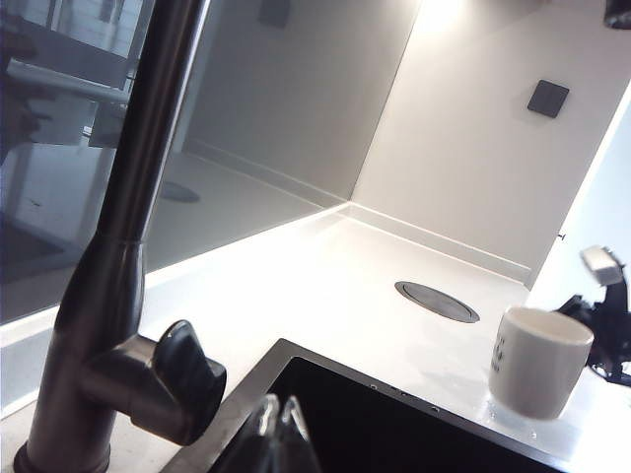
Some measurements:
**Question:** Which one is more distant from the lens: point (237,303) or point (186,339)?
1) point (186,339)
2) point (237,303)
**Answer:** 2

**Question:** For this image, determine the depth of point (369,206).
1) 148 centimetres
2) 77 centimetres
3) 20 centimetres
4) 39 centimetres
**Answer:** 1

**Question:** distance from camera to point (611,84)?
1) 126 centimetres
2) 57 centimetres
**Answer:** 1

**Question:** Range to point (380,170)?
1) 227 centimetres
2) 94 centimetres
3) 146 centimetres
4) 60 centimetres
**Answer:** 3

**Question:** Estimate the camera's range to point (217,52).
1) 45 centimetres
2) 21 centimetres
**Answer:** 1

